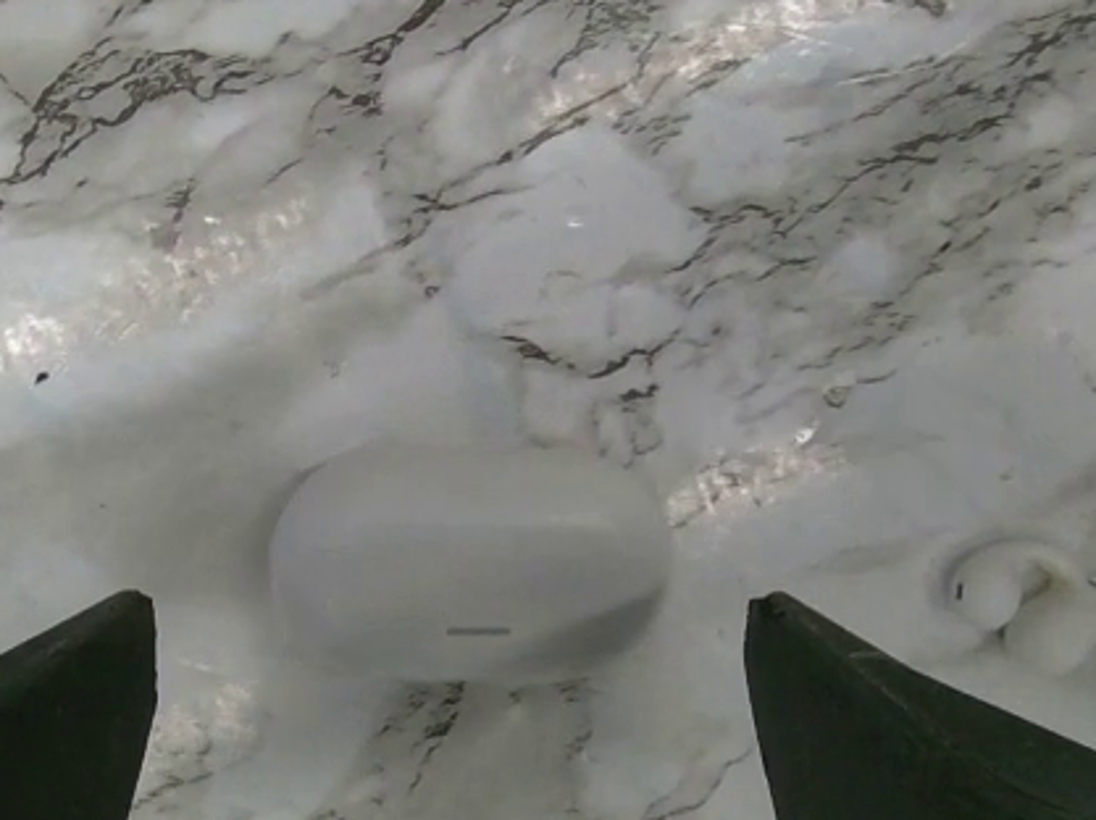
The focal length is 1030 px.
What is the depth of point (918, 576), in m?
0.20
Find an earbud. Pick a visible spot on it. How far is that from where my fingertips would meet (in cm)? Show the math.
Where the fingertips would meet: at (451, 615), depth: about 14.9 cm
Earbud: at (1023, 590), depth: about 19.2 cm
Forward = object depth - fingertip depth = 19.2 - 14.9 = 4.3 cm
Right of the fingertips: about 10.5 cm
Down from the fingertips: about 0.1 cm
Straight-line distance = sqrt(forward^2 + right^2 + down^2) = sqrt(4.3^2 + 10.5^2 + 0.1^2) = 11.3 cm
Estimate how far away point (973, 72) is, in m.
0.18
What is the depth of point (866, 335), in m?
0.19
